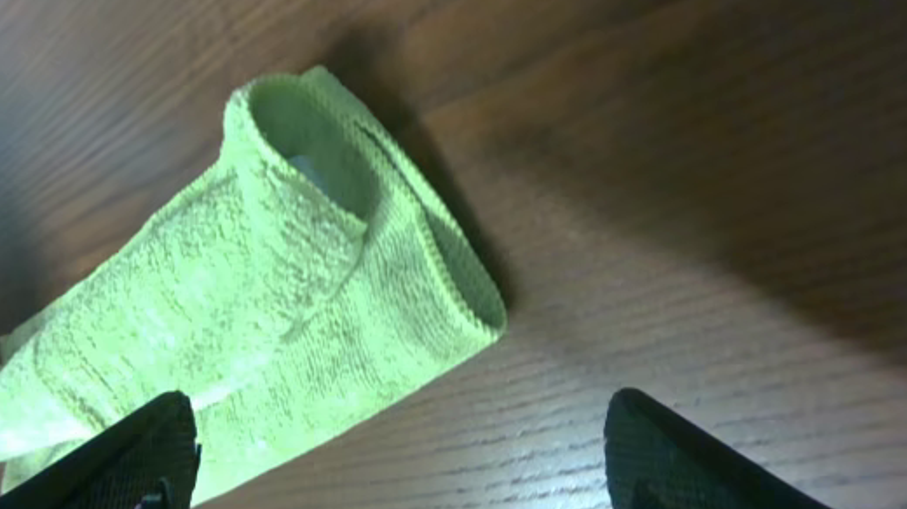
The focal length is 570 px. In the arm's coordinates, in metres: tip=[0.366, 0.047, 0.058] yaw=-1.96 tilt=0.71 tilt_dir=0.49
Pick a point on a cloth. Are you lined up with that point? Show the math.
Cloth: pixel (295, 295)
Spot straight below the gripper: (534, 359)
Offset right in the picture ~ -0.063 m
Offset up in the picture ~ 0.015 m
Picture right, in the arm's axes = (cos(yaw), sin(yaw)) = (cos(-1.96), sin(-1.96)) = (-0.379, -0.925)
Picture up, in the arm's axes = (-sin(yaw), cos(yaw)) = (0.925, -0.379)
Move = offset right * picture right + offset up * picture up = -0.063 * (-0.379, -0.925) + 0.015 * (0.925, -0.379) = (0.038, 0.053) m
New position = tip + move = (0.366, 0.047) + (0.038, 0.053) = (0.404, 0.100) m
Length of the move = sqrt(0.038**2 + 0.053**2) = 0.065 m
Lined up (within 0.02 m)? 0.065 >= 0.02, so no
